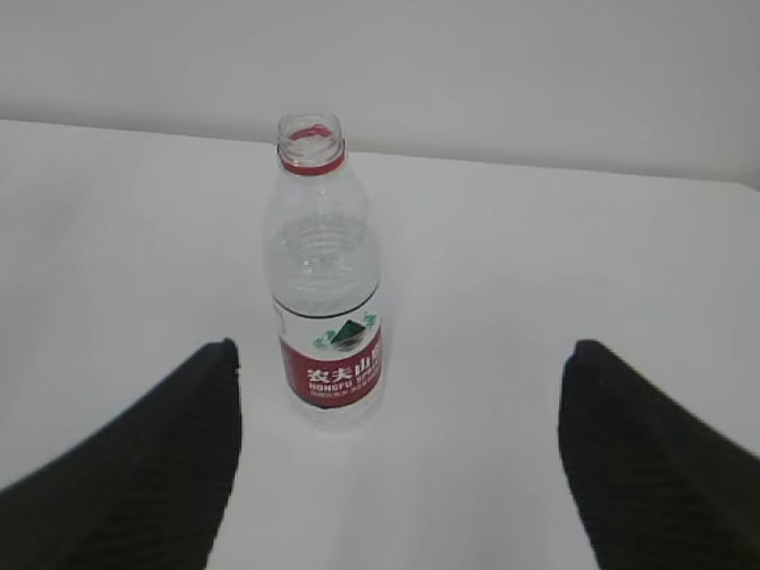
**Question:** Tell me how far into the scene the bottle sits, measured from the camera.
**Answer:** ~0.319 m

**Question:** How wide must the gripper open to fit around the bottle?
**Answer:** ~0.058 m

